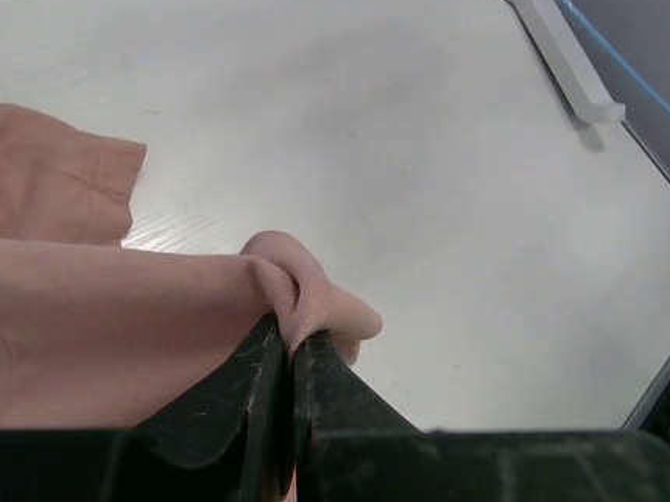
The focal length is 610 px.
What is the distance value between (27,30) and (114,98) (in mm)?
64

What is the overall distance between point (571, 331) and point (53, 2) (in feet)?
1.378

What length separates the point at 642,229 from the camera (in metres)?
0.557

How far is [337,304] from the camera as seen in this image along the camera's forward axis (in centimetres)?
14.2

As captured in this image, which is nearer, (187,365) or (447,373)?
(187,365)

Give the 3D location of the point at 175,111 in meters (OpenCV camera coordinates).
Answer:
(-0.100, -0.087, 0.380)

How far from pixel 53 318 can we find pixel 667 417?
1.434ft

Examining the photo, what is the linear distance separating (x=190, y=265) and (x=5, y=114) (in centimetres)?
21.7

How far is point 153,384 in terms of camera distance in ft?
0.585

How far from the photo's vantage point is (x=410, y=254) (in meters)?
0.418

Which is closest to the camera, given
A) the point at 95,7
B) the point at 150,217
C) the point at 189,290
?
the point at 189,290

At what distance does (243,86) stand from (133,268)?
275 millimetres

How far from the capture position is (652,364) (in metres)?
0.486

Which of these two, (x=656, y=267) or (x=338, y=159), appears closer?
(x=338, y=159)

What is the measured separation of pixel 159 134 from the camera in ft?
1.204

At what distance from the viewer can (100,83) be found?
363mm

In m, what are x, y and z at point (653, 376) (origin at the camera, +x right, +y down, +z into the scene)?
(0.250, 0.098, 0.481)

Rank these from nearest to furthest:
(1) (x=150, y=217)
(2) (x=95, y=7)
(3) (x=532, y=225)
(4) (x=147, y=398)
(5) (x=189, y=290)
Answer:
1. (5) (x=189, y=290)
2. (4) (x=147, y=398)
3. (1) (x=150, y=217)
4. (2) (x=95, y=7)
5. (3) (x=532, y=225)

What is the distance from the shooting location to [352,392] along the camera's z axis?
0.311ft

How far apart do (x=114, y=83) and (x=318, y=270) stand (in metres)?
0.279

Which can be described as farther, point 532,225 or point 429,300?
point 532,225

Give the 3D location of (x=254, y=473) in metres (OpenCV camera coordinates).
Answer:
(-0.010, 0.028, 0.077)

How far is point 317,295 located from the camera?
137mm
